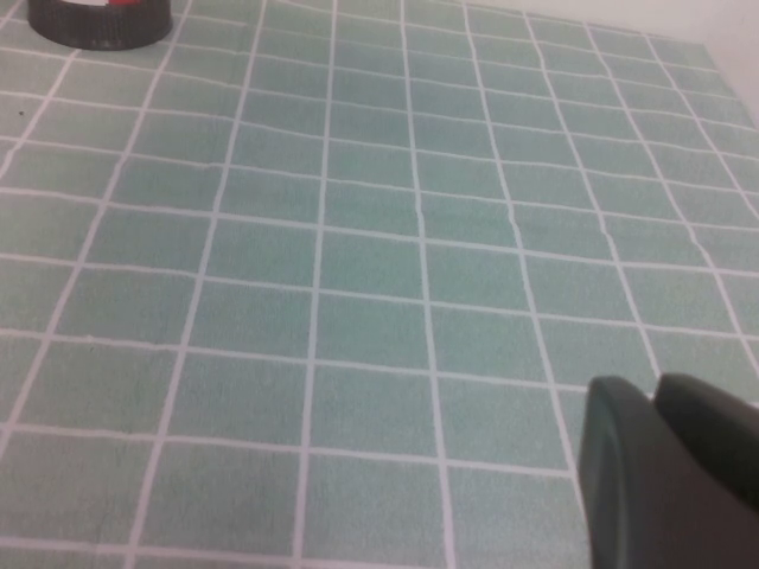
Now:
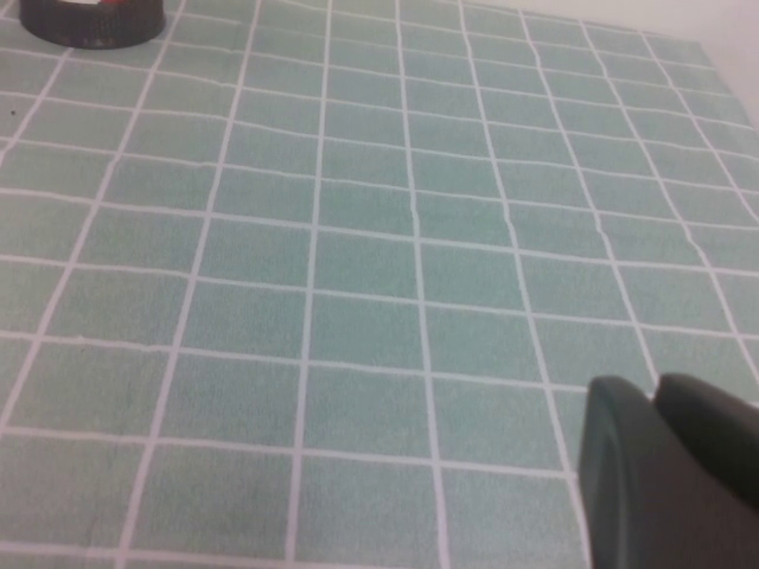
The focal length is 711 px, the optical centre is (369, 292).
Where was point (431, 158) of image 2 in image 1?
[435, 159]
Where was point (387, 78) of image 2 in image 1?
[392, 80]
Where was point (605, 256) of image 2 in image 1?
[609, 257]
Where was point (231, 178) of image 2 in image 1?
[238, 178]
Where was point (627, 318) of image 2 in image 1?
[632, 319]
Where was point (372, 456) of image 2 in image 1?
[379, 455]
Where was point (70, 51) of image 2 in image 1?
[77, 52]
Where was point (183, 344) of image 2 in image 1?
[190, 343]
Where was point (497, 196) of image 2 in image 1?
[501, 197]
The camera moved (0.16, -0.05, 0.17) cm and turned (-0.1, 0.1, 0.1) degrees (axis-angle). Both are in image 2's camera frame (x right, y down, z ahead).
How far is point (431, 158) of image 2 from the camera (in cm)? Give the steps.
In image 1: (435, 159)
Lens distortion: small
With the camera's turn undone = (435, 159) rotated by (0.1, -0.1, -0.1) degrees = (434, 158)
Disparity in x = 434 − 431 = 3 px, too small to triangulate
Estimated depth ≈ 37.4 cm
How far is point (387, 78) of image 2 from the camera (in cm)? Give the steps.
In image 1: (392, 80)
Lens distortion: small
With the camera's turn undone = (392, 80) rotated by (0.1, -0.1, -0.1) degrees = (390, 79)
Disparity in x = 390 − 387 = 3 px, too small to triangulate
Estimated depth ≈ 42.8 cm
